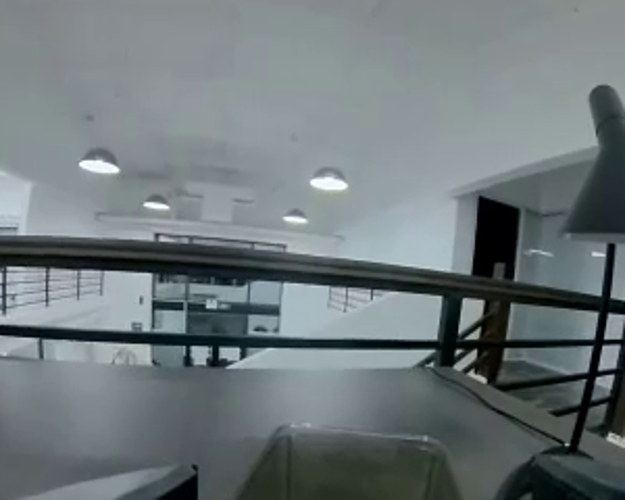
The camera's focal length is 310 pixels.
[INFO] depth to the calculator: No calculator in view.
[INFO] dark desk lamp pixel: (621, 178)
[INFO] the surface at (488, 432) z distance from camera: 38 cm.
